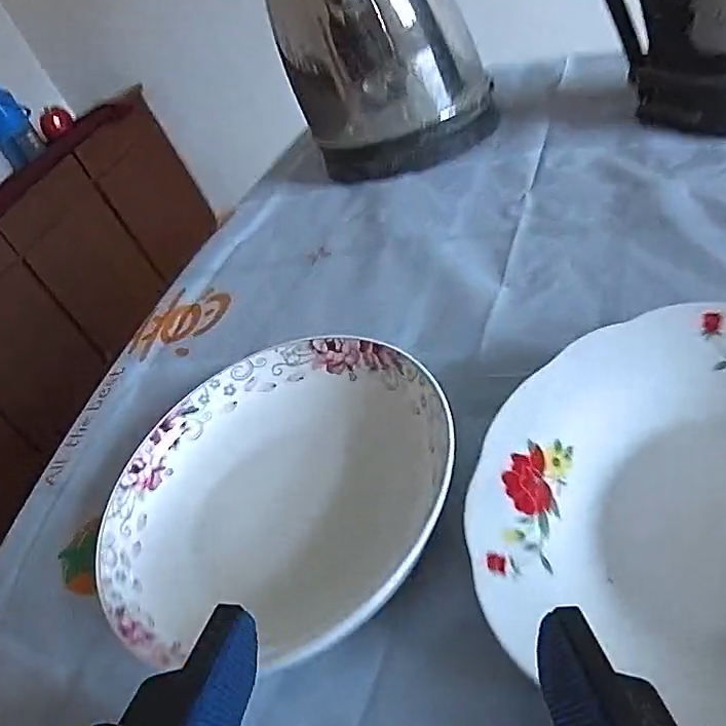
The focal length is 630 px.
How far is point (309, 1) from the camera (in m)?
0.37
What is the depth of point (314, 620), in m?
0.24
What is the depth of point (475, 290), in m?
0.34
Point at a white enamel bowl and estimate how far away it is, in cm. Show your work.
Location: (292, 487)
Edges: (140, 657), (412, 358)
Size in the image = √((412 - 140)² + (657 - 358)²) = 404 px
Real size ≈ 17.3 cm
Distance = focal length × real size / size in the image = 630 × 17.3 / 404 = 27.0 cm
